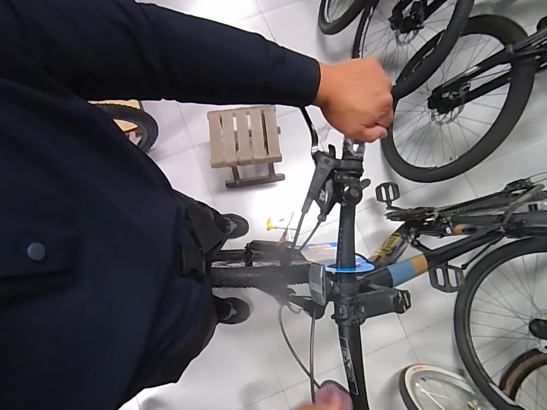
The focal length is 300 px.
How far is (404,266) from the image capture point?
628 mm

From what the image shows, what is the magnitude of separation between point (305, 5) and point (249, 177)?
1.028 metres

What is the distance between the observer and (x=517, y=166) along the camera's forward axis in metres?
1.478

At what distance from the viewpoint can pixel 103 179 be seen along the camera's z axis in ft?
0.884

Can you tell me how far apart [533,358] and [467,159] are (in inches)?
31.41

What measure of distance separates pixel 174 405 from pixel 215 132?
1.209m

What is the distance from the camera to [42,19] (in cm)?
24.5

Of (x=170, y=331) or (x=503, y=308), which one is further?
(x=503, y=308)

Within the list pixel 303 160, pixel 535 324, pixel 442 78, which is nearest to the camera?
pixel 535 324

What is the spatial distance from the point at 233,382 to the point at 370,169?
1.118 m

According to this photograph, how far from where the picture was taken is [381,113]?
1.310 feet

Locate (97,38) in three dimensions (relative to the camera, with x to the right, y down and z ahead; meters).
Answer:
(-0.162, -0.153, 0.280)

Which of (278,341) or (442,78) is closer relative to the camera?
(442,78)

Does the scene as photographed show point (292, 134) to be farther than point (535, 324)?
Yes

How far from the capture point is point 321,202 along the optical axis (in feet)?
1.511

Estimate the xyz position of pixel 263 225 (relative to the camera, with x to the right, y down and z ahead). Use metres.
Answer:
(-0.047, 0.100, 1.456)

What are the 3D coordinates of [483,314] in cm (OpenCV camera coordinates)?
(87.1, 45.6, 126.6)

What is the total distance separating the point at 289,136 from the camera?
1502mm

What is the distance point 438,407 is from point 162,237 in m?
1.297

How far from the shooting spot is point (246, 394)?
1.303 meters

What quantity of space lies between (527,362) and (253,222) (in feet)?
4.037

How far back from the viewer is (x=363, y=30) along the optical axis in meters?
1.576

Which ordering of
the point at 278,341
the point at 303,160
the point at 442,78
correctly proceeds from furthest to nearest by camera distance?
the point at 303,160 > the point at 278,341 > the point at 442,78
